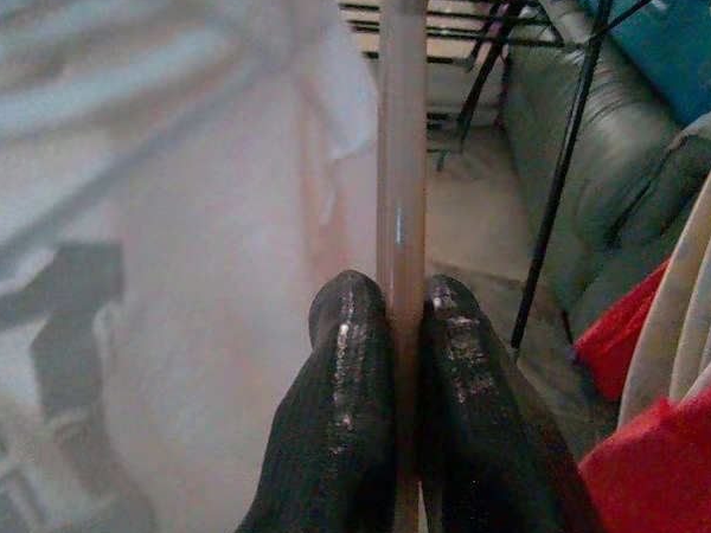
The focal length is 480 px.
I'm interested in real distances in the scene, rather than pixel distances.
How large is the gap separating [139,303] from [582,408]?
33.27 inches

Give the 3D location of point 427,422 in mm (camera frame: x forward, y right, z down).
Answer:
(73, 11, 24)

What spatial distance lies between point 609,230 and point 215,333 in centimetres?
68.0

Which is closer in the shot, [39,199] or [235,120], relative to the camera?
[39,199]

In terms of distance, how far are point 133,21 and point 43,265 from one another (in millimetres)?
92

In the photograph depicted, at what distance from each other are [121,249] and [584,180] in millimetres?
746

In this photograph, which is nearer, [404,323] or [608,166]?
[404,323]

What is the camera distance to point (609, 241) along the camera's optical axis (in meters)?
0.76

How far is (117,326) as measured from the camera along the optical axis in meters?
0.21

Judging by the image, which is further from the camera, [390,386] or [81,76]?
[81,76]

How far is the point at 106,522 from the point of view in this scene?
258 millimetres

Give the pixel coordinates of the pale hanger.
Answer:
[401,166]

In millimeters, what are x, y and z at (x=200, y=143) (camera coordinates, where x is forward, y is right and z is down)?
(209, -67, -53)

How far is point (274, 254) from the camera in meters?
0.28

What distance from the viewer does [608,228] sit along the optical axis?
743 mm

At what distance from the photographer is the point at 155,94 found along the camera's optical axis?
181mm

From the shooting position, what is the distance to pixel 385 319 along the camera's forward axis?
0.260 ft

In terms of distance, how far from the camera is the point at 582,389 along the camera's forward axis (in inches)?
34.58
